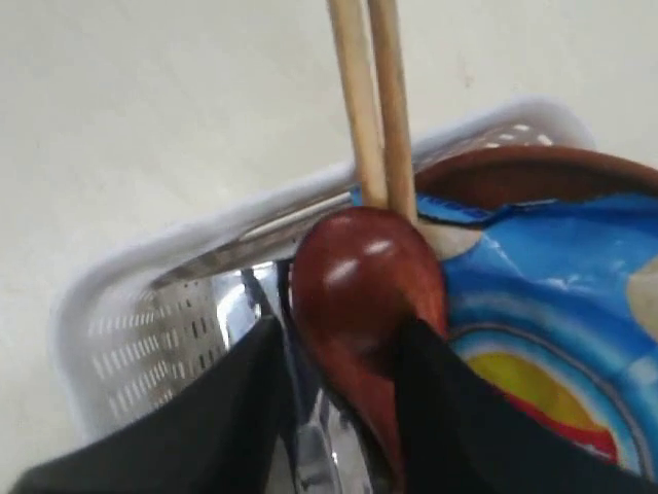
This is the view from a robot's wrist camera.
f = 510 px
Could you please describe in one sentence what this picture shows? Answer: A white plastic basket on a pale surface holds a dark red-brown spoon, a pair of light wooden sticks, some shiny metallic items and a colourful blue item, with dark blurry gripper fingers in the foreground.
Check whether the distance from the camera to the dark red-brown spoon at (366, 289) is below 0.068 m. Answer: Nope.
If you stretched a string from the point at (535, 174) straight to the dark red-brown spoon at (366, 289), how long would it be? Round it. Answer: Roughly 0.05 m.
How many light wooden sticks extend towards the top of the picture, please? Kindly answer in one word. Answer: Two
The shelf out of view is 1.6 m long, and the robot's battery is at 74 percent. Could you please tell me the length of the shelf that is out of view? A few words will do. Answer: 1.6 m long
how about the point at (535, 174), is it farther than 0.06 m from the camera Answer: Yep.
